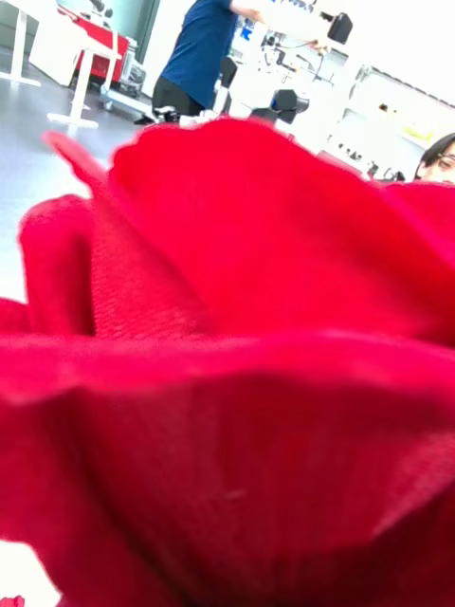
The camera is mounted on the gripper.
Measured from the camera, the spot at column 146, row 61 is 4.37 metres away.
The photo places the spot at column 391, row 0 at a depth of 4.03 metres.
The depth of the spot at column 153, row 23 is 4.19 metres.
